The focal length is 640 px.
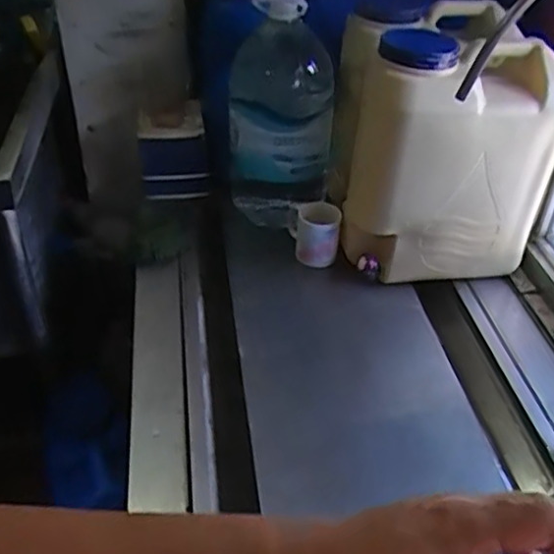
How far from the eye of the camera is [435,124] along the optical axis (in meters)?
0.969

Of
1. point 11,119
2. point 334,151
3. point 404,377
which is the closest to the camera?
point 404,377

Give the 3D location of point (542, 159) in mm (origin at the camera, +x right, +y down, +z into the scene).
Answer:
(438, -194, 1044)

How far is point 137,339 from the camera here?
1077 millimetres

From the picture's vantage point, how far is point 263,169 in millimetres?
1228

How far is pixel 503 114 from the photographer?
38.58 inches

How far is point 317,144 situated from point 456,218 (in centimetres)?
31.2

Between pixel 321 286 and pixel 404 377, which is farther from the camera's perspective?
pixel 321 286

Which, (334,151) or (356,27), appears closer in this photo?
(356,27)

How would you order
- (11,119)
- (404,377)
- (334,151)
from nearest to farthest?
(404,377) → (11,119) → (334,151)

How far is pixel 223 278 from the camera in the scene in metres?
1.154

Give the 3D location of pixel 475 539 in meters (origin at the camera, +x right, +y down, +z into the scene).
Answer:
(0.090, 0.118, 0.289)

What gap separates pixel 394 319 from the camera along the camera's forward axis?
3.768 feet

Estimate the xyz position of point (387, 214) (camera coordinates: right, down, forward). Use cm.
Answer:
(19.0, -10.7, 109.1)

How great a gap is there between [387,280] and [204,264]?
0.338 m

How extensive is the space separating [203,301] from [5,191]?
1.199 feet

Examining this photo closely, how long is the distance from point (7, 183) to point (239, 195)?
1.511 feet

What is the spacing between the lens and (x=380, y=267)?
1167mm

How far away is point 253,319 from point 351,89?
445mm

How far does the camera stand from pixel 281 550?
302 mm

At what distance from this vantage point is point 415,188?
3.406ft

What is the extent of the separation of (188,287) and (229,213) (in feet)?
0.657

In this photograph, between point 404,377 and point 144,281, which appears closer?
point 404,377
